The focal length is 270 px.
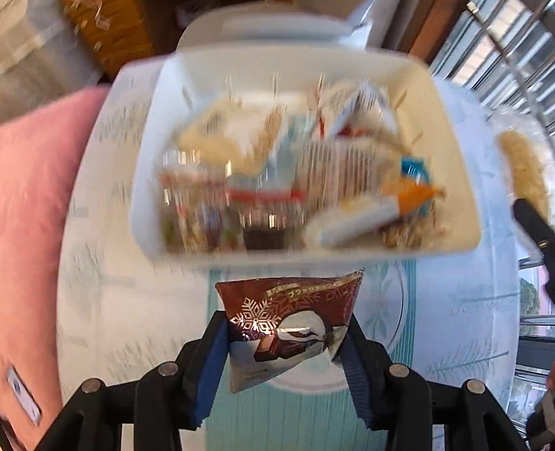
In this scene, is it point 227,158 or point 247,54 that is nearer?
point 227,158

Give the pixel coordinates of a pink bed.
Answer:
(19, 200)

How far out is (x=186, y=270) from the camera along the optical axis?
0.892ft

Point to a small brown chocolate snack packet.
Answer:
[288, 322]

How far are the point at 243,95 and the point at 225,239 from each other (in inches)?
8.21

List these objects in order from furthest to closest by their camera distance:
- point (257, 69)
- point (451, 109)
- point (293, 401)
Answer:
point (451, 109) → point (257, 69) → point (293, 401)

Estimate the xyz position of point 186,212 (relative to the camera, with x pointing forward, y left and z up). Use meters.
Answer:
(0.229, 0.080, 0.013)

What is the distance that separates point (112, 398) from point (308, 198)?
21.6cm

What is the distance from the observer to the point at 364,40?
50.3 centimetres

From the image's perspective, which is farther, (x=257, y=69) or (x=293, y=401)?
(x=257, y=69)

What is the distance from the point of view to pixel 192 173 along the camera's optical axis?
0.233 m

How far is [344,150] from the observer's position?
9.89 inches

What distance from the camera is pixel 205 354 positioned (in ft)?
0.260

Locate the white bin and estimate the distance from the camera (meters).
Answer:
[464,200], 0.228 meters

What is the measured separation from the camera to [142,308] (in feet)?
0.851

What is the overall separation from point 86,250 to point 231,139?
0.742 feet

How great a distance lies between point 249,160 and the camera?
0.240 metres

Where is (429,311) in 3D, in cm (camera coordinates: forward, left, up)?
(26.0, -17.4, -9.4)

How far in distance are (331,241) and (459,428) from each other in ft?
0.534

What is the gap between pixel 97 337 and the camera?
0.813 feet
